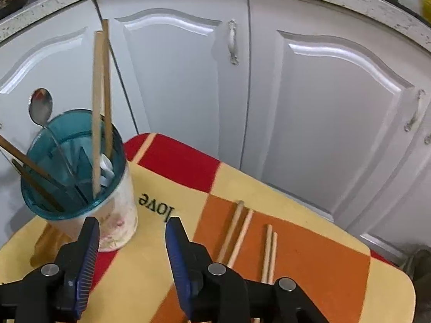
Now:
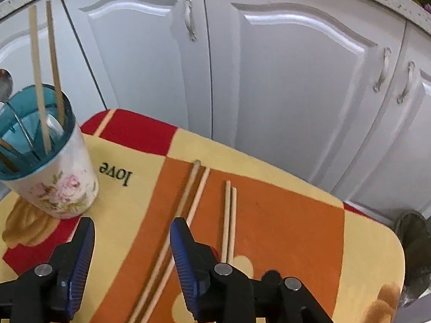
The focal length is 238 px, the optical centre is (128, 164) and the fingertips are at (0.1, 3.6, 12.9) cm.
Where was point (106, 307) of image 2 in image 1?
out of view
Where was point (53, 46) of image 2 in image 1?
[107, 71]
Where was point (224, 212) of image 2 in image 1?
[264, 257]
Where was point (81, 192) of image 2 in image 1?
[121, 226]
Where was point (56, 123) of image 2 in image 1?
[109, 164]
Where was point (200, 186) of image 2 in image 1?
[242, 229]
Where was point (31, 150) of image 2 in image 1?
[73, 184]
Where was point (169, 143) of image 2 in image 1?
[212, 179]
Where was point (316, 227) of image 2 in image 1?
[344, 275]
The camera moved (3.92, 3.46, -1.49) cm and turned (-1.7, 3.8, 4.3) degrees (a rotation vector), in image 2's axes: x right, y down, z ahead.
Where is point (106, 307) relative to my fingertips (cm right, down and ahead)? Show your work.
Match in image 1: out of view, so can't triangulate
Depth by eye: about 22.5 cm
Right of the camera: about -2.4 cm
Down from the camera: about 15.5 cm
Offset = (right, down, depth) - fingertips = (-2.4, 15.5, 22.5) - (0.1, 3.6, 12.9) = (-2.5, 11.9, 9.6) cm
Would closing now pinch that exact spot? no
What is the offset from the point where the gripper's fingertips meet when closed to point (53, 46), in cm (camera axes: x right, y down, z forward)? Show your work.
Match in image 1: (107, 71)
Lens distortion: too large to triangulate
Depth by eye: about 21.7 cm
Right of the camera: about -7.8 cm
Down from the camera: about -12.3 cm
Offset = (right, down, depth) - fingertips = (-7.8, -12.3, 21.7) - (0.1, 3.6, 12.9) = (-7.9, -15.9, 8.8) cm
Would closing now pinch that exact spot? no
